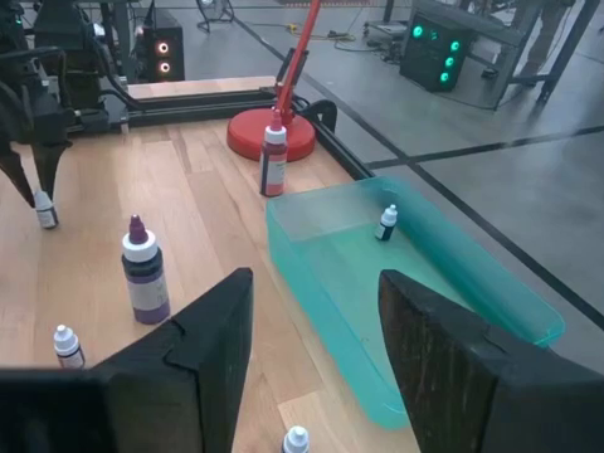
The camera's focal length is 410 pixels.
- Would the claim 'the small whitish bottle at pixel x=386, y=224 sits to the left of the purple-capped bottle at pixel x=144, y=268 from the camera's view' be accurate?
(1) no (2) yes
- (1) no
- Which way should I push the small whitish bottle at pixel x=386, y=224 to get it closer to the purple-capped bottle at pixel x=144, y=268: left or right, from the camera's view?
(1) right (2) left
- (2) left
